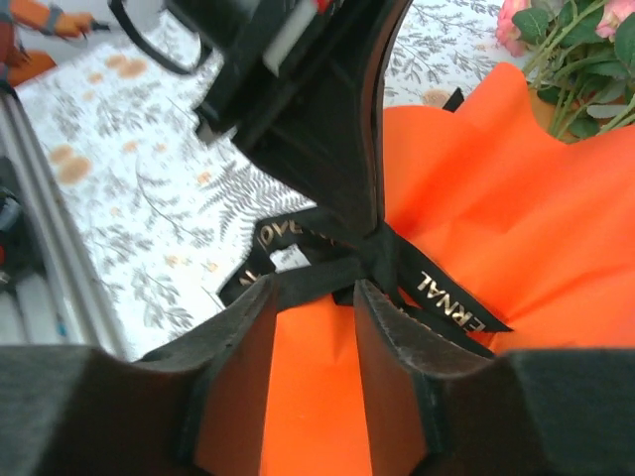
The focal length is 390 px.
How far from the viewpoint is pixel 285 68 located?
145mm

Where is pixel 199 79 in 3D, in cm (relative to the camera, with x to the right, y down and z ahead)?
(-15.2, -19.9, 49.3)

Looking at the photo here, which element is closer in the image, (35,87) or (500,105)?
(500,105)

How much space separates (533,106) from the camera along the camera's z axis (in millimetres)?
377

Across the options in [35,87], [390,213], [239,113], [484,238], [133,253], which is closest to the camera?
[239,113]

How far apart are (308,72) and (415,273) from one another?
0.134 metres

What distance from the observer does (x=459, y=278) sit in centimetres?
23.9

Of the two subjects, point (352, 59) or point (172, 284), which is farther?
point (172, 284)

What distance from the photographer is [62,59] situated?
62.2 centimetres

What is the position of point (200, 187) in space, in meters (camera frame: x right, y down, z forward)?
(-0.120, -0.049, 0.395)

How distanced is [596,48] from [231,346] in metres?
0.426

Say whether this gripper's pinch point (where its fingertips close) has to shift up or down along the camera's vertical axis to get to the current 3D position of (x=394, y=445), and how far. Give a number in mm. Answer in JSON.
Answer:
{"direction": "down", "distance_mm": 21}

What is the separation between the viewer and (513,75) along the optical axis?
33.6cm

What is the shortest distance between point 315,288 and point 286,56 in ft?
0.409

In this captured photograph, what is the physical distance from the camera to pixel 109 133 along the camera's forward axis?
467mm

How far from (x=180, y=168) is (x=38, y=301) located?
0.599 ft

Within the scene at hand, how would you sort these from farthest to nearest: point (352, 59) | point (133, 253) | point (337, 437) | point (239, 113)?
1. point (133, 253)
2. point (337, 437)
3. point (239, 113)
4. point (352, 59)

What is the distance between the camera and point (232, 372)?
3.02 inches

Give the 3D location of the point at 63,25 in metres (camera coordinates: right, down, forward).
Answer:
(-0.397, -0.327, 0.597)

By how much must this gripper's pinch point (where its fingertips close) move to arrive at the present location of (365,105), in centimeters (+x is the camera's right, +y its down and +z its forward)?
(2.1, -7.4, 1.5)

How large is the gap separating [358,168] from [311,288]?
0.076 meters

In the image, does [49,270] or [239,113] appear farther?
[49,270]

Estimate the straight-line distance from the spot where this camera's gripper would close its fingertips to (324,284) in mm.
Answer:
72

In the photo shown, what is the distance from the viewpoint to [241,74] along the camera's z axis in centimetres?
15.0

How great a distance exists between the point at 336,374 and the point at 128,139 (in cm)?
38.4

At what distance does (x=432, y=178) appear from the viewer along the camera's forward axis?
28.9cm

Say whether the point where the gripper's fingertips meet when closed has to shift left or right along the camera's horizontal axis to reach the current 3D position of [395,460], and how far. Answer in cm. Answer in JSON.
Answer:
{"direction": "right", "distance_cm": 1.7}
